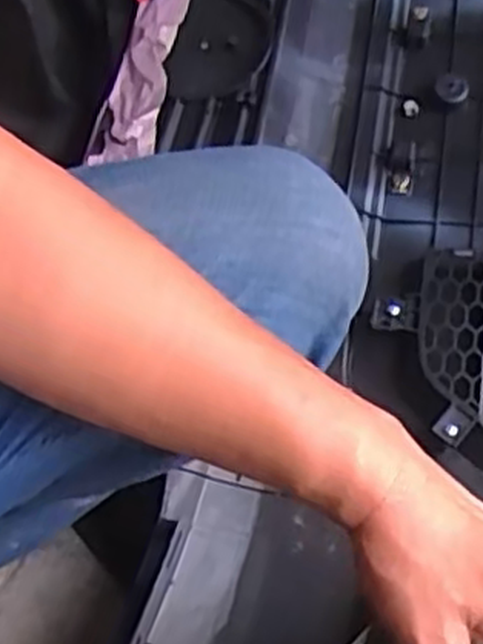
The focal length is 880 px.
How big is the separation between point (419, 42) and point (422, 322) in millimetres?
356

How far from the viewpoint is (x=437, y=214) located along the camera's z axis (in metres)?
0.84

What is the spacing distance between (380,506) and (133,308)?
14.6 cm

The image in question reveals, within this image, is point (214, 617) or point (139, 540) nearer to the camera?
point (214, 617)

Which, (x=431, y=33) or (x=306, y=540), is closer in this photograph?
(x=306, y=540)

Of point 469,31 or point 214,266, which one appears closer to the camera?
point 214,266

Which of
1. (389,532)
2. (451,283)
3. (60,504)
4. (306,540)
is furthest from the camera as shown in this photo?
(451,283)

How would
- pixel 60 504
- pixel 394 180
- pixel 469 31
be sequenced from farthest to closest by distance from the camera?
pixel 469 31 → pixel 394 180 → pixel 60 504

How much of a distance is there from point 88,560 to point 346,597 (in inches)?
9.27

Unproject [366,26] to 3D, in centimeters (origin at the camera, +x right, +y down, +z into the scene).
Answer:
(13.7, -32.3, 95.3)

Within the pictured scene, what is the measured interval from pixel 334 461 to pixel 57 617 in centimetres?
43.1

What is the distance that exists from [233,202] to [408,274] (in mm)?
354

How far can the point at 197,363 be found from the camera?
0.41m

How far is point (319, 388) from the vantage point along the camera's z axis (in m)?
0.42

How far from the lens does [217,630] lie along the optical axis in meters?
0.63

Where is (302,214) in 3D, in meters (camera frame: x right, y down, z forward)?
(0.034, -0.060, 0.486)

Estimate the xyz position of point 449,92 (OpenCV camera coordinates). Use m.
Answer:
(0.215, -0.237, 0.894)

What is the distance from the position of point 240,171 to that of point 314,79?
448mm

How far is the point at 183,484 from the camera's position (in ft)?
2.22

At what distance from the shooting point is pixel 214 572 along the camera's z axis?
2.144 feet

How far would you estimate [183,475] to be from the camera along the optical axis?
67.7 cm

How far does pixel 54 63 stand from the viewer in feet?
3.06

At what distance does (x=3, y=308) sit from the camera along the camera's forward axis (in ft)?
1.29
